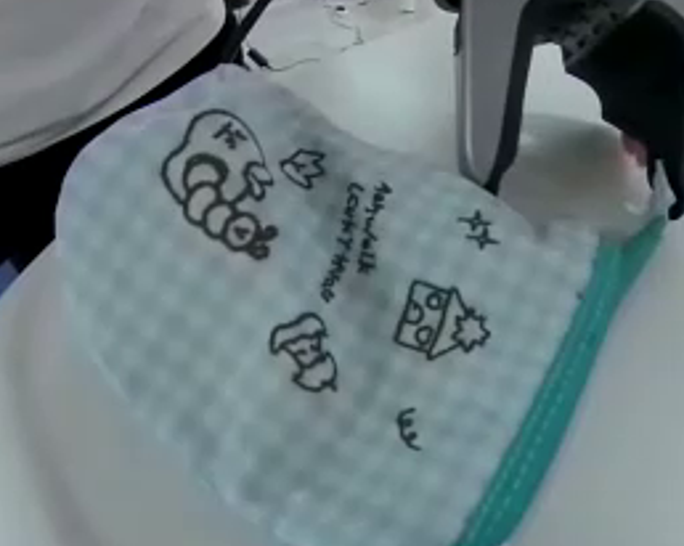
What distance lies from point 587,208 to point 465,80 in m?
0.080

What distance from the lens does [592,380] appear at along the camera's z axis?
0.115 meters

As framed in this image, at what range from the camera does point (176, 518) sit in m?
0.118

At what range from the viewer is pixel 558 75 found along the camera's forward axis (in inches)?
10.28

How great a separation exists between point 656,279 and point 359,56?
264 mm

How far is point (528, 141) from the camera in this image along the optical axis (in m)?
0.208

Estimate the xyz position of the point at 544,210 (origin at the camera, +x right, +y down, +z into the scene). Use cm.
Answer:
(8.8, -3.3, 17.0)

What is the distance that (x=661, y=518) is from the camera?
7.8 cm

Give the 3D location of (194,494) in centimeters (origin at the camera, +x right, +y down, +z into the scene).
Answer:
(-5.3, 6.7, 12.2)

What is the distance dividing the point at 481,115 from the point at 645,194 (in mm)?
100

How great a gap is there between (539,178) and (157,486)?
0.206 meters

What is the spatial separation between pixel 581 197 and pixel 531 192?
2.4 centimetres

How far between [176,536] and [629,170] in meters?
0.258

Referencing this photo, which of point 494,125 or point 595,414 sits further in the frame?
point 494,125

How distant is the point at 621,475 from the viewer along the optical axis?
9.1 cm

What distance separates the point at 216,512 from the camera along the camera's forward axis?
11.6 cm

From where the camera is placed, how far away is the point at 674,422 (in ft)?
0.316

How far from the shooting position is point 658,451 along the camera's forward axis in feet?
0.301

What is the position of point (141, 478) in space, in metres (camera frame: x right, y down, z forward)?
(-0.075, 0.065, 0.131)
